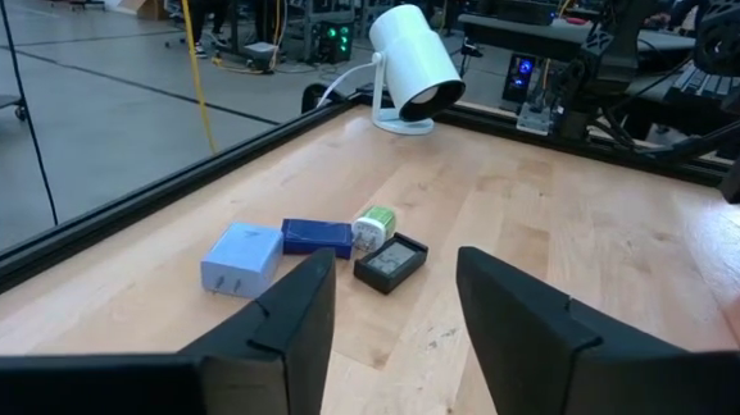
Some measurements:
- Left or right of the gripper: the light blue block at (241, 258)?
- left
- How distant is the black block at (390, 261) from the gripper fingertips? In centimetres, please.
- 23.9 cm
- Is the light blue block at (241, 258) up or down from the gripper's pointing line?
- down
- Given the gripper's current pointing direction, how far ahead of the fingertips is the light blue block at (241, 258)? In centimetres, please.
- 17.4 cm
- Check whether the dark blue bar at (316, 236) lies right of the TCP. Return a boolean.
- false
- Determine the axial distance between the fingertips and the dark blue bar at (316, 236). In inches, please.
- 9.0 in
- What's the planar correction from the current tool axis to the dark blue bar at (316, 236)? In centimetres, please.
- left by 4.5 cm, then down by 10.6 cm
